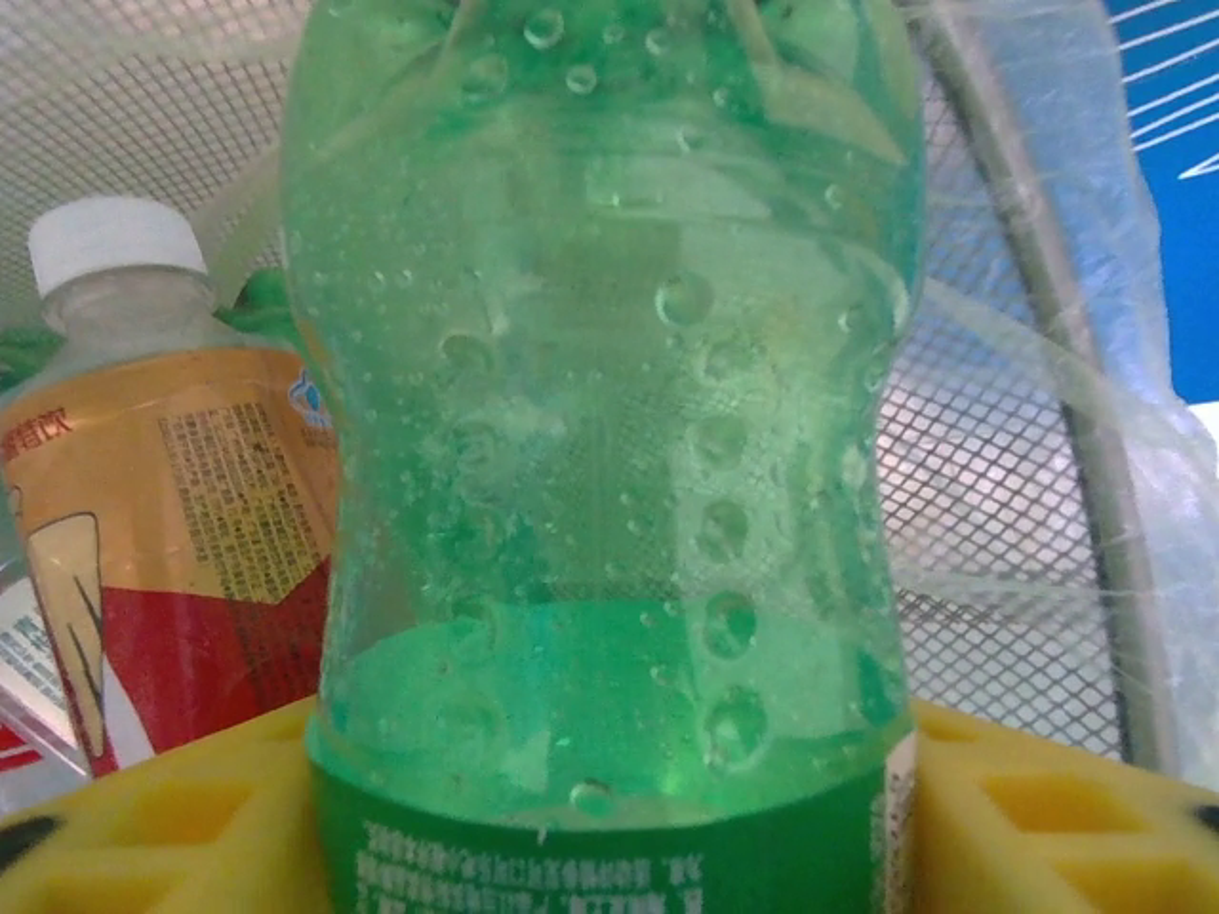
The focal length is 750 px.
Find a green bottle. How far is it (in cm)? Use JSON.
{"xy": [612, 476], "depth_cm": 6.4}
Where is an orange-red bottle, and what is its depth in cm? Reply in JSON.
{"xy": [174, 534], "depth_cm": 12.0}
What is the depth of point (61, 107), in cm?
12.4
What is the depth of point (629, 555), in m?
0.063
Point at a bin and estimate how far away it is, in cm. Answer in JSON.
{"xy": [1027, 476], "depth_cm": 13.5}
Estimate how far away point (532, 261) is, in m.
0.066
